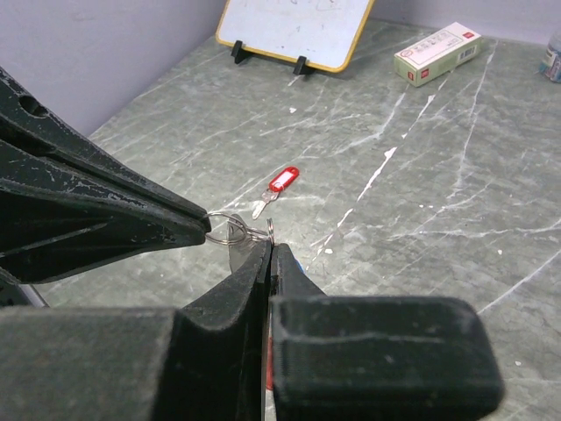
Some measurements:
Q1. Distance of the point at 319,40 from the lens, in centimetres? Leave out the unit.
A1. 56

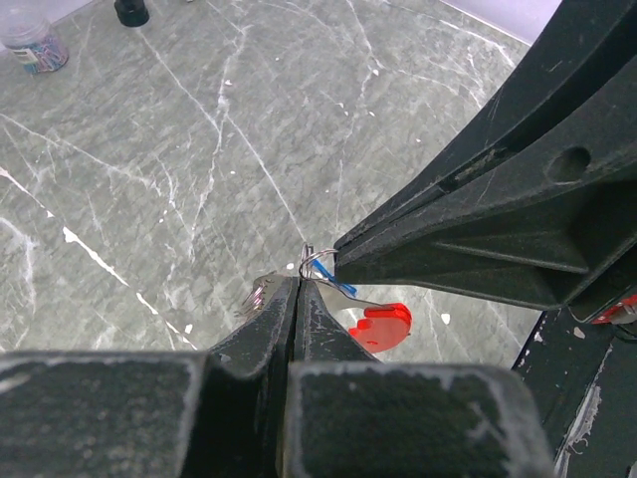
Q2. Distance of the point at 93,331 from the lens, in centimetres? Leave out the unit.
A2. 35

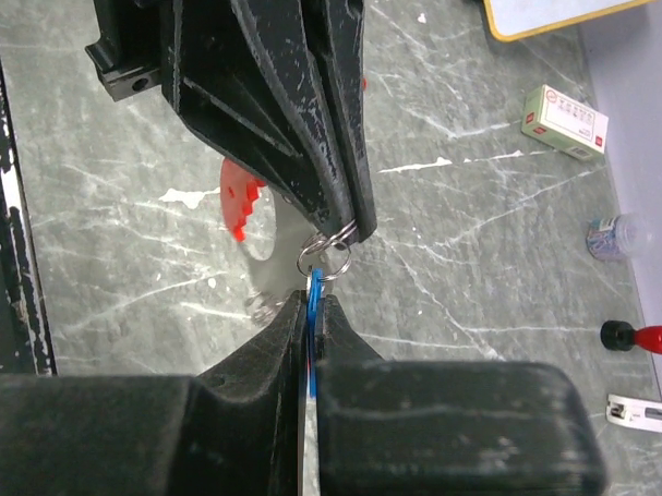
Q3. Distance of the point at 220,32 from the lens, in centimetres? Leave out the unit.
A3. 13

